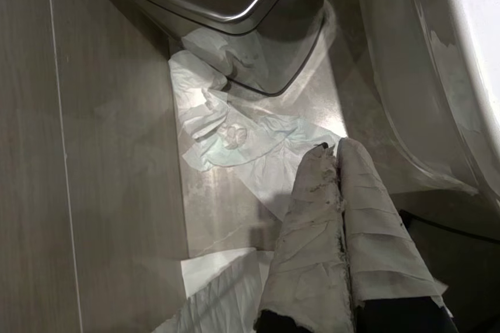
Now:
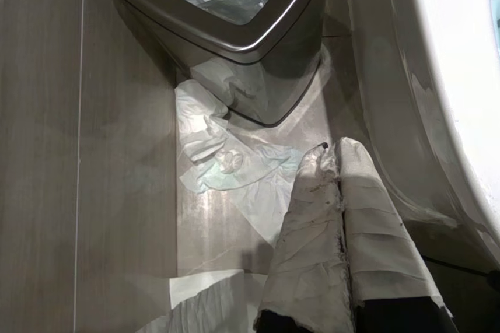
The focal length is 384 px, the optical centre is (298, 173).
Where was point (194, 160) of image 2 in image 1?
[195, 138]
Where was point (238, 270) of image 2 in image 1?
[250, 248]
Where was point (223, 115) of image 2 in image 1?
[222, 86]
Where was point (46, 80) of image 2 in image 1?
[15, 71]
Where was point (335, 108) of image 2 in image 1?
[343, 71]
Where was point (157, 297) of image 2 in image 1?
[171, 280]
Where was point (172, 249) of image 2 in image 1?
[181, 230]
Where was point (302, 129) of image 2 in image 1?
[308, 96]
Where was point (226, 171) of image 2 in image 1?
[230, 146]
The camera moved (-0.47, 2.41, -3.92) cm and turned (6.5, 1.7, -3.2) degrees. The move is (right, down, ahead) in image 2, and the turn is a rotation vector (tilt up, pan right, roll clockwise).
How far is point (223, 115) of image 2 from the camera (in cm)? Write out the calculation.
Same point in image 1: (222, 86)
Lens distortion: small
Without the rotation = (222, 86) rotated by (-6.5, -1.7, 3.2) degrees = (215, 126)
Shift in y = 126 - 115 = 11 px
Pixels from centre = 126 - 173 = -47 px
Depth = (focal length * move down - pixels from centre * move ahead) / shift = (384 * 2.41 - (-47) * (-3.92)) / 11 = (925.44 - 184.24) / 11 = 741.2 / 11 = 67.4 cm
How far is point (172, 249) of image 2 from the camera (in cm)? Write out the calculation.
Same point in image 1: (181, 230)
Lens distortion: small
Without the rotation = (181, 230) rotated by (-6.5, -1.7, 3.2) degrees = (161, 269)
Shift in y = 269 - 249 = 20 px
Pixels from centre = 269 - 173 = 96 px
Depth = (focal length * move down - pixels from centre * move ahead) / shift = (384 * 2.41 - 96 * (-3.92)) / 20 = (925.44 - (-376.32)) / 20 = 1301.76 / 20 = 65.1 cm
